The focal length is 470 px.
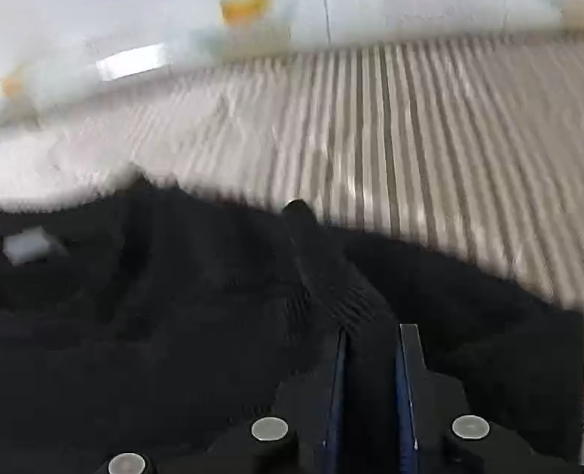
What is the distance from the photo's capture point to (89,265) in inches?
8.42

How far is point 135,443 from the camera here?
0.491 feet

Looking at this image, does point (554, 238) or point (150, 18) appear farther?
point (150, 18)

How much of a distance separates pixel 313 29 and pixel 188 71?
0.101 metres

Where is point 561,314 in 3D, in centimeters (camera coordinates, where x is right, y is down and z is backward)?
(9.0, 2.8, -13.8)

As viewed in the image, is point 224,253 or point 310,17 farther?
point 310,17

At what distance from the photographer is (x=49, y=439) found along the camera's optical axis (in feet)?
0.514

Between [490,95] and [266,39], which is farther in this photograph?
[266,39]

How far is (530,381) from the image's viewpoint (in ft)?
0.413

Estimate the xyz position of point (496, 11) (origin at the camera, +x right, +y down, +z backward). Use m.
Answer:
(0.137, -0.158, -0.273)

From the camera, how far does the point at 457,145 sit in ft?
0.738

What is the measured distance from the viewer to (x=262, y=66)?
0.324 metres

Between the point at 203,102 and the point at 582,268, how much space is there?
0.262 meters

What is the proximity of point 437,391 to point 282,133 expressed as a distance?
20.2 cm

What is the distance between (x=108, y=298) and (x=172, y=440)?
0.253ft

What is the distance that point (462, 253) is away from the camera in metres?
0.183

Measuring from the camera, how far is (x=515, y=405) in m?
0.122

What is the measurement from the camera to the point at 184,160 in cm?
27.6

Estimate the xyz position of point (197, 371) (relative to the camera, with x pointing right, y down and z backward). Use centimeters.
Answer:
(-3.5, 4.8, -16.2)

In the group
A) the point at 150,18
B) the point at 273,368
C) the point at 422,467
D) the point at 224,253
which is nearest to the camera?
the point at 422,467

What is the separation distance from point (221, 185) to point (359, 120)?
0.086 m

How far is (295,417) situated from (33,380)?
146mm

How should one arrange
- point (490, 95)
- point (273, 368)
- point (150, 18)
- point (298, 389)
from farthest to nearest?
point (150, 18), point (490, 95), point (273, 368), point (298, 389)
